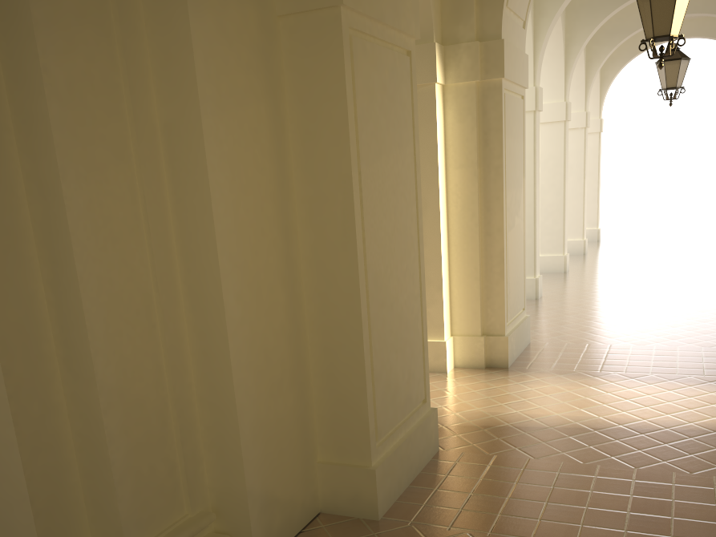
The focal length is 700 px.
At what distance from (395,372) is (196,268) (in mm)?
1999

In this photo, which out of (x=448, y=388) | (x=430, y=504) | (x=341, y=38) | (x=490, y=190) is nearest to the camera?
(x=341, y=38)

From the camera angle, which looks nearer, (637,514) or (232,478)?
(232,478)

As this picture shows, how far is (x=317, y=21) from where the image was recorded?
4.85m

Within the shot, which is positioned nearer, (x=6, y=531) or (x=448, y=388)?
(x=6, y=531)

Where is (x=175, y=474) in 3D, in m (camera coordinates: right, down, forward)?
(-1.15, 1.28, 4.28)

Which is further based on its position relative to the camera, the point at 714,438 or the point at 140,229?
the point at 714,438

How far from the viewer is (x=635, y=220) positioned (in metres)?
32.9

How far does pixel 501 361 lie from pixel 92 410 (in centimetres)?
639

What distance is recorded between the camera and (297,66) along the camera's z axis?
195 inches

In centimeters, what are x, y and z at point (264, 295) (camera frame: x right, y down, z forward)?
(-62, 18, 468)

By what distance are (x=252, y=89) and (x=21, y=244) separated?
1733 millimetres

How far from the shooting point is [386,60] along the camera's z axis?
5465 millimetres

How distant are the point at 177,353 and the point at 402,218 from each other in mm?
2263

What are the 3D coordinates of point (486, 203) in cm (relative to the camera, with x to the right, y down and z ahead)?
(162, -80, 910)

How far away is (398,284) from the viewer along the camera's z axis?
5.67 metres

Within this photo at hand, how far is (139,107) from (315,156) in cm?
127

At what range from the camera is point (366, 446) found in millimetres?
5129

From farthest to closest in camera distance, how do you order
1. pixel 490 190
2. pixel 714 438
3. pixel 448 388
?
pixel 490 190 → pixel 448 388 → pixel 714 438

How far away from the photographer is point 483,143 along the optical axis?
29.6 ft

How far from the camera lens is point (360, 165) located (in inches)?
198

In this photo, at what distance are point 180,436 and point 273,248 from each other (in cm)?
139

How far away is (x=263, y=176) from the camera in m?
4.71
